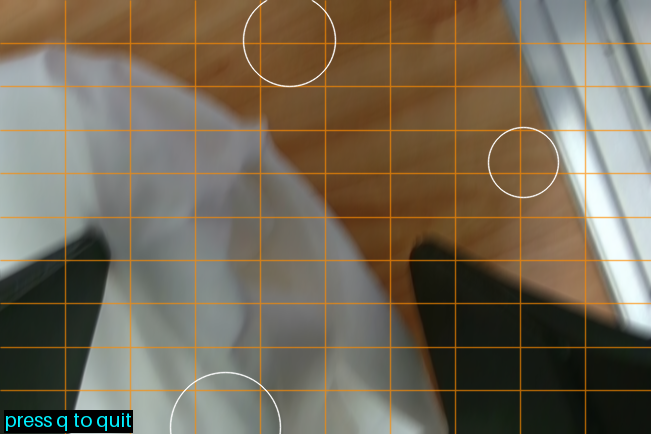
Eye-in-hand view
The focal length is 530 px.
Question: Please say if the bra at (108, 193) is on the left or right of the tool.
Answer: left

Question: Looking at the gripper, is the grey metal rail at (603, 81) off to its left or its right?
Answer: right

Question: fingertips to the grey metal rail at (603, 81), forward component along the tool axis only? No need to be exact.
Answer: 0.03 m

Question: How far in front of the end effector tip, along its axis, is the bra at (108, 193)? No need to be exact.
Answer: 0.01 m

